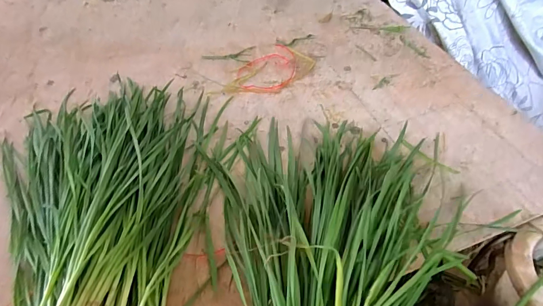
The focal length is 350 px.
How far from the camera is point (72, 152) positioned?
486 millimetres

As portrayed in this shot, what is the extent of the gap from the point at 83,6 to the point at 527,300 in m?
1.010

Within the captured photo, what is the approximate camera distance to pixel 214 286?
1.342 feet

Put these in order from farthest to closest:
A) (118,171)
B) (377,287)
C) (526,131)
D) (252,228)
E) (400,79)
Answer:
(400,79) → (526,131) → (118,171) → (252,228) → (377,287)

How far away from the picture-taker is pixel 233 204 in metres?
0.470

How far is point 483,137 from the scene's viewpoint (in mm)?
524

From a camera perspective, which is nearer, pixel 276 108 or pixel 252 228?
pixel 252 228

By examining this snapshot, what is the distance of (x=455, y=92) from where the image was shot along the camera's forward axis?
1.923 ft

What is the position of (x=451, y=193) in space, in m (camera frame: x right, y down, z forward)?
(0.239, 0.054, 0.469)

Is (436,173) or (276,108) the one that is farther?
(276,108)

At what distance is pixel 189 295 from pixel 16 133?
0.422m

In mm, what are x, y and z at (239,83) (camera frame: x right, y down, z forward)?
(-59, -127, 646)

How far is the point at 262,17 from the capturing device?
779mm

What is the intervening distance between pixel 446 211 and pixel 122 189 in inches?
15.93

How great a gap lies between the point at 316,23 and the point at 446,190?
449 millimetres

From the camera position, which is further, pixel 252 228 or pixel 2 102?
pixel 2 102

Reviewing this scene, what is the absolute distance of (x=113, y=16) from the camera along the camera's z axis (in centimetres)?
81.1

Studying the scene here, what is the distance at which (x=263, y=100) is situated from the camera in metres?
0.613

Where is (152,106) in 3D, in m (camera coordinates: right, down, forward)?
(-0.204, -0.080, 0.606)

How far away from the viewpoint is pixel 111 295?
35.0 cm

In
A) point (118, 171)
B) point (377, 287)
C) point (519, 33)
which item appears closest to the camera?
point (377, 287)

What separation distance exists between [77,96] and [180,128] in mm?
221

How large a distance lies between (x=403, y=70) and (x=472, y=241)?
329 millimetres
